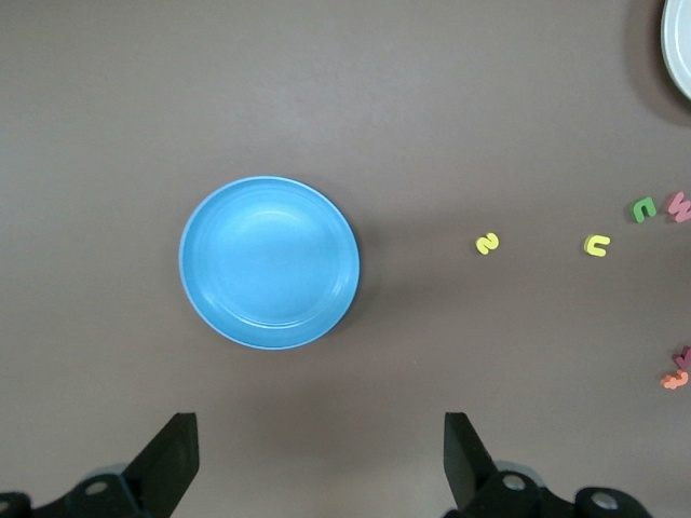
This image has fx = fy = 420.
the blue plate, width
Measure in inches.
7.8 inches

